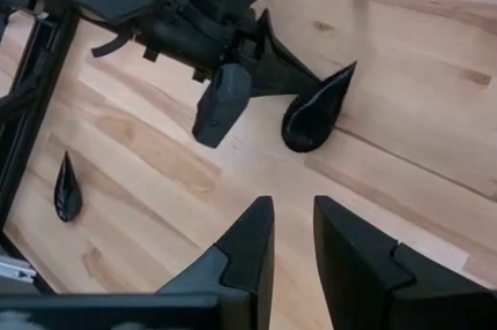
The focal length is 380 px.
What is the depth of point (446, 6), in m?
0.311
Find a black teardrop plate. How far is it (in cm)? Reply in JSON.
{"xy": [316, 110], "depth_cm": 34.2}
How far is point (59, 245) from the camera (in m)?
0.520
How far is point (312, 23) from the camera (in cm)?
36.8
